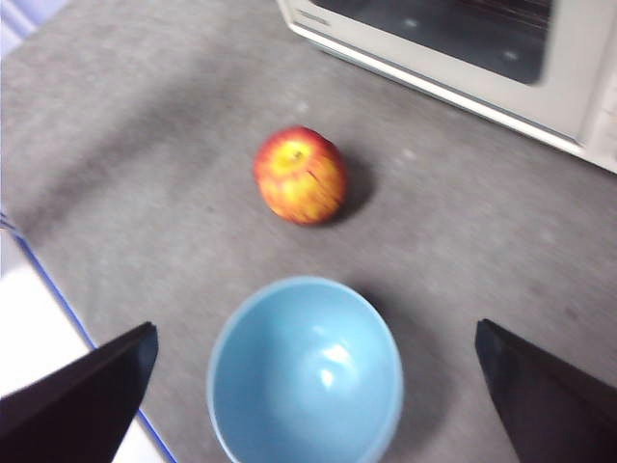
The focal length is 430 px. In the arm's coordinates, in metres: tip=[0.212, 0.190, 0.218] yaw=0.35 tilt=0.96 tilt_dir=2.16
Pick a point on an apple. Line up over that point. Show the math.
Apple: pixel (299, 169)
Going straight down, the gripper lands at: (398, 415)
Error right in the picture ≈ -0.055 m
Error up in the picture ≈ 0.168 m
Picture right, in the arm's axes = (cos(yaw), sin(yaw)) = (cos(0.35), sin(0.35)) = (0.939, 0.343)
Picture up, in the arm's axes = (-sin(yaw), cos(yaw)) = (-0.343, 0.939)
Move = error right * picture right + error up * picture up = -0.055 * (0.939, 0.343) + 0.168 * (-0.343, 0.939) = (-0.109, 0.139) m
Target = tip + move = (0.212, 0.190) + (-0.109, 0.139) = (0.103, 0.329) m
Length of the move = sqrt((-0.109)^2 + 0.139^2) = 0.177 m
Lined up already (within 0.02 m)? 0.177 >= 0.02, so no
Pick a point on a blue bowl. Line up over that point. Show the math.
Blue bowl: pixel (305, 371)
Going straight down, the gripper lands at: (398, 415)
Error right in the picture ≈ -0.071 m
Error up in the picture ≈ 0.039 m
Picture right, in the arm's axes = (cos(yaw), sin(yaw)) = (cos(0.35), sin(0.35)) = (0.939, 0.343)
Picture up, in the arm's axes = (-sin(yaw), cos(yaw)) = (-0.343, 0.939)
Move = error right * picture right + error up * picture up = -0.071 * (0.939, 0.343) + 0.039 * (-0.343, 0.939) = (-0.080, 0.012) m
Target = tip + move = (0.212, 0.190) + (-0.080, 0.012) = (0.132, 0.202) m
Length of the move = sqrt((-0.080)^2 + 0.012^2) = 0.081 m
Lined up already (within 0.02 m)? 0.081 >= 0.02, so no
